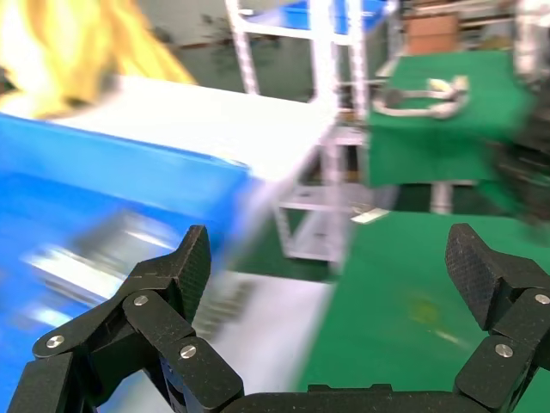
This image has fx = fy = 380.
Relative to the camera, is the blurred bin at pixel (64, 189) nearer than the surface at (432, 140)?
yep
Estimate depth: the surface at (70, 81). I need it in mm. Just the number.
588
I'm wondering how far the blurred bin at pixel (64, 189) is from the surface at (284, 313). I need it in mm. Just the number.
477
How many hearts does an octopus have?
An octopus has three hearts.
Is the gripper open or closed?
The gripper is open, with its two fingers wide apart.
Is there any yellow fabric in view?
Yes, at the top left.
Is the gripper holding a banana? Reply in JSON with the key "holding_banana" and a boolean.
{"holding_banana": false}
